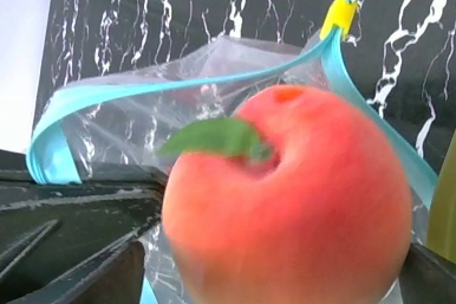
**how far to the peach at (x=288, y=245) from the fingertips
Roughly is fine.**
0.04 meters

